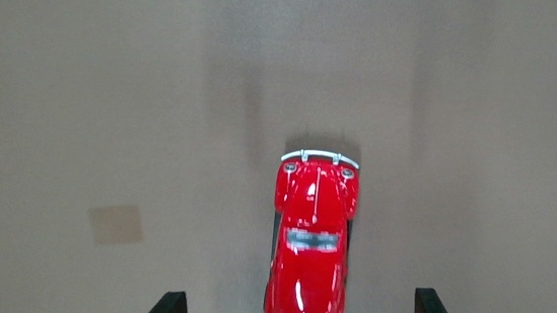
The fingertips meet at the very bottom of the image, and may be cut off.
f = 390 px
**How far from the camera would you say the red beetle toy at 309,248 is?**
20.0 centimeters

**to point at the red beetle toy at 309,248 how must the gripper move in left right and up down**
right 0.1 centimeters, up 0.9 centimeters

